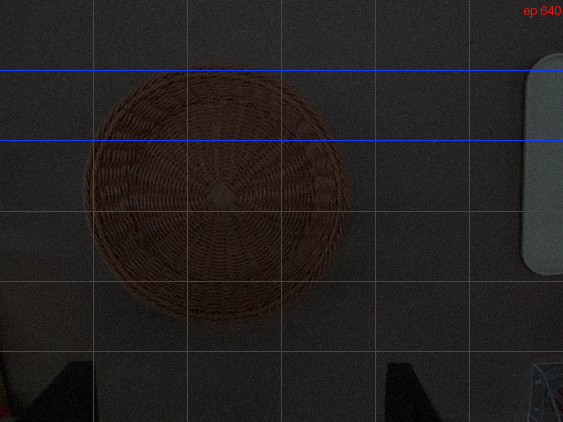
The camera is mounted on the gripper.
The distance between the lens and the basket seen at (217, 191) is 0.588 meters.
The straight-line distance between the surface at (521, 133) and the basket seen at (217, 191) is 0.368 meters.
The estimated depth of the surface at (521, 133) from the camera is 0.584 meters.
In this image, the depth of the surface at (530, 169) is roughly 0.590 meters.
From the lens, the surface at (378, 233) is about 0.608 meters away.
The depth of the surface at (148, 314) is 0.628 meters.
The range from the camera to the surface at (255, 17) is 0.557 meters.
